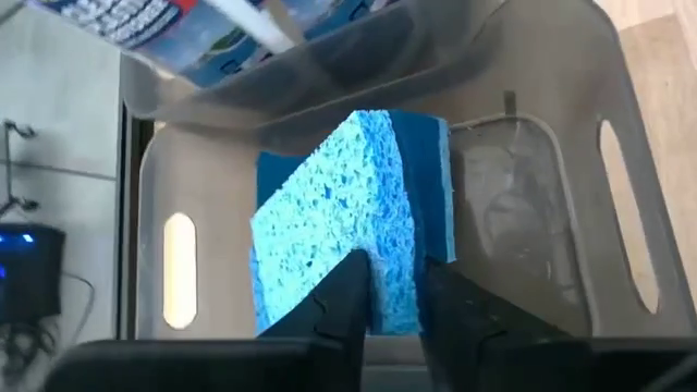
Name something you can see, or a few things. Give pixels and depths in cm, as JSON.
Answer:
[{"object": "blue sponge", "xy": [347, 234], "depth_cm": 10.7}]

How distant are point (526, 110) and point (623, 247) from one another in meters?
0.074

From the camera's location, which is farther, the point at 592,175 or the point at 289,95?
the point at 289,95

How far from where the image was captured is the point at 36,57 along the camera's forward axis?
2294 millimetres

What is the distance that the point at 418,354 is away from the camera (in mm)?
175

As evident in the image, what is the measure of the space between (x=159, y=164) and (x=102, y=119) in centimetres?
209.8

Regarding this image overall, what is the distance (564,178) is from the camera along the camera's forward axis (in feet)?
0.524

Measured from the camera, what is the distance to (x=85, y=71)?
1.996 m

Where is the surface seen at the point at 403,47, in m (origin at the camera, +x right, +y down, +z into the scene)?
(0.024, -0.071, 0.164)

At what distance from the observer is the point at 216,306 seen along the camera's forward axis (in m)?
0.193

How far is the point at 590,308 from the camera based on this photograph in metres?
0.148

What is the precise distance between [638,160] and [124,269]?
333 mm

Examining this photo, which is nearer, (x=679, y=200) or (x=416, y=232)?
(x=416, y=232)

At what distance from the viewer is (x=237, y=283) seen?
207 mm

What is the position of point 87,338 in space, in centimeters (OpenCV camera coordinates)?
(-124.6, 65.4, 164.8)

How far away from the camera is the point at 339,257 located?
111 mm

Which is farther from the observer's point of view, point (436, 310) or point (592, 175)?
point (592, 175)

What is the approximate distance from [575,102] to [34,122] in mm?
2937
